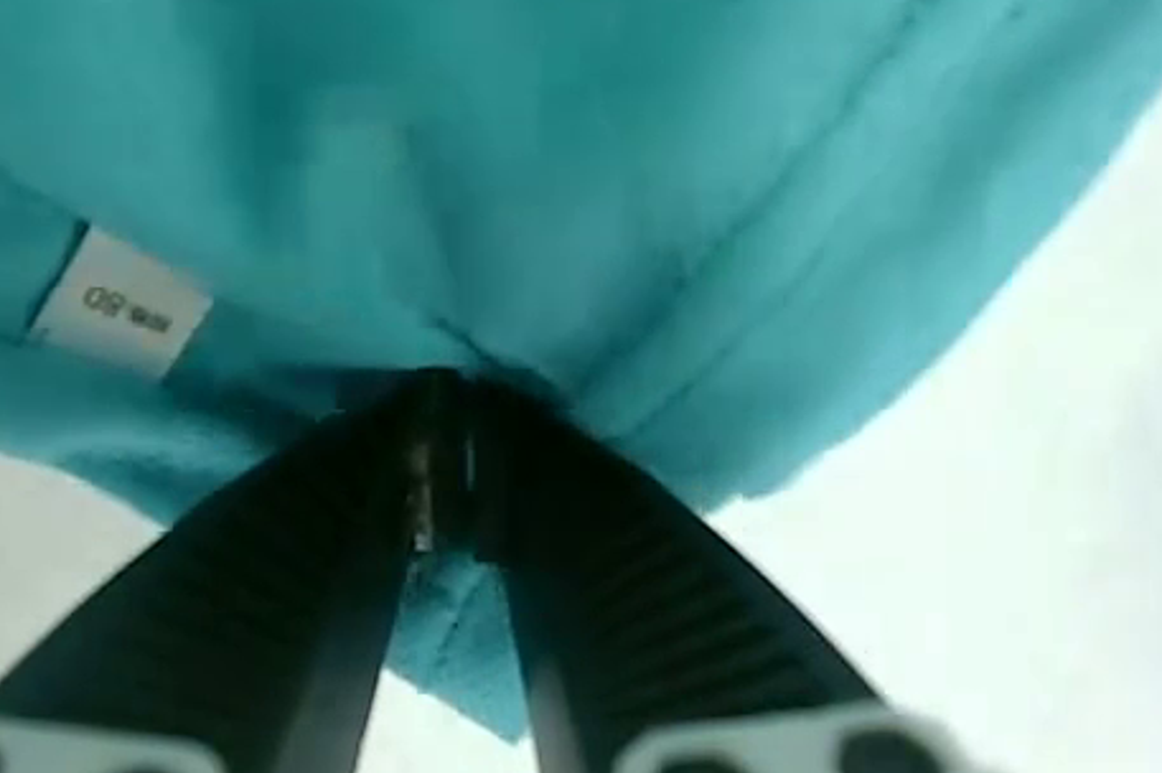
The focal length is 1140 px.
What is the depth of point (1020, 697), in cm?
14.7
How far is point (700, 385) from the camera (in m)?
0.128
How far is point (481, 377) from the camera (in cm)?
13.0
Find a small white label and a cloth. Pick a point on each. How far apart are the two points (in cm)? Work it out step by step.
Small white label: pixel (118, 308), depth ≈ 12.4 cm
Cloth: pixel (647, 36), depth ≈ 11.6 cm
Difference across the image ≈ 6.3 cm
Depth difference = 12.4 − 11.6 = 0.8 cm
Total distance = √(difference across the image² + depth difference²) = √(6.3² + 0.8²) = 6.4 cm
